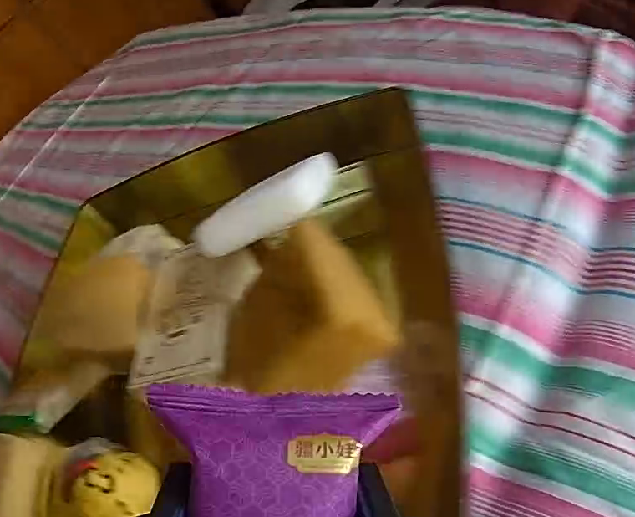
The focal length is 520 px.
> what depth is the spot at pixel 295,364 at
Answer in a sentence.
It's roughly 21.3 centimeters from the lens.
> Is the spot at pixel 580,74 farther from the camera than the spot at pixel 591,390? Return a boolean.
True
> Range to the spot at pixel 237,12? Answer in a sentence.
It's roughly 122.9 centimeters from the lens.
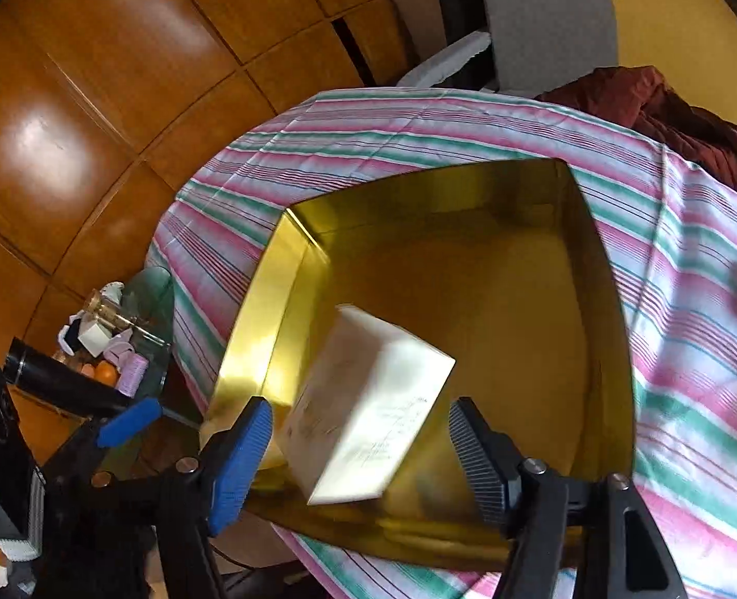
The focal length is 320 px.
> what depth is the spot at pixel 526,402 at
Answer in a sentence.
It's roughly 18.1 centimeters from the lens.
> Is the spot at pixel 394,84 farther from the camera than the spot at pixel 473,52? Return a boolean.
True
> Range to the spot at pixel 126,315? Answer in a sentence.
It's roughly 45.9 centimeters from the lens.
